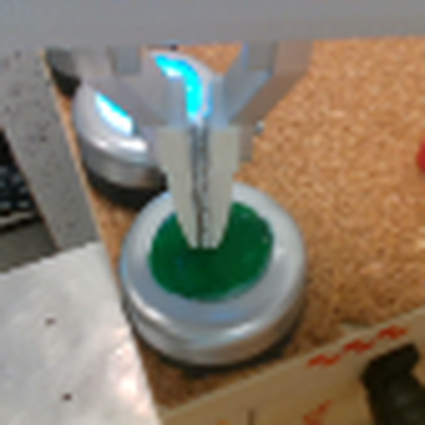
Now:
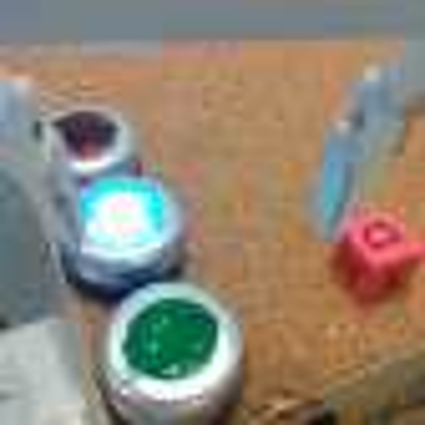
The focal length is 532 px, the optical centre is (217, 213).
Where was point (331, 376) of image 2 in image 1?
[418, 301]
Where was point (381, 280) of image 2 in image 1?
out of view
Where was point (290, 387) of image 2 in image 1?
[365, 312]
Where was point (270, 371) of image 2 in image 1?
[339, 293]
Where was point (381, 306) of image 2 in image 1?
out of view
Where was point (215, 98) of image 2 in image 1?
out of view
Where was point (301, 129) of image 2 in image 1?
out of view
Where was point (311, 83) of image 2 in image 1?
out of view
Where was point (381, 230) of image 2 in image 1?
out of view
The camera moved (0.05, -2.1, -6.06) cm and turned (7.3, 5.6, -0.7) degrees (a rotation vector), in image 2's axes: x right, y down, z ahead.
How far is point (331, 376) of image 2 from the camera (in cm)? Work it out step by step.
Same point in image 1: (418, 301)
Lens distortion: small
Without the rotation = (418, 301) rotated by (-7.3, -5.6, 0.7) degrees = (364, 371)
Disparity in x = 364 - 331 = 33 px
Pixels from centre = 364 - 217 = 147 px
Depth = (focal length * move right - pixels from centre * move ahead) / disparity = (532 * 0.05 - 147 * (-6.06)) / 33 = (26.6 - (-890.82)) / 33 = 917.42 / 33 = 27.8 cm
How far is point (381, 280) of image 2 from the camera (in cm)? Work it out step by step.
Same point in image 1: out of view, so can't triangulate
Depth ~ 28.8 cm
